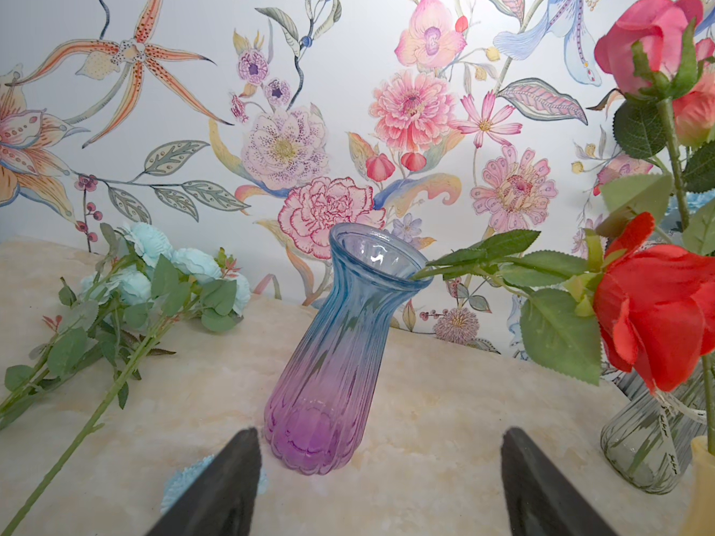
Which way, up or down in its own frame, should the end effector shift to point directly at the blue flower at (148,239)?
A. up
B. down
B
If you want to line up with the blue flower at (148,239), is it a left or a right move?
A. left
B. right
A
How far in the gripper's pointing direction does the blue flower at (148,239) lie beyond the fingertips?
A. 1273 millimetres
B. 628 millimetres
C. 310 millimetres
C
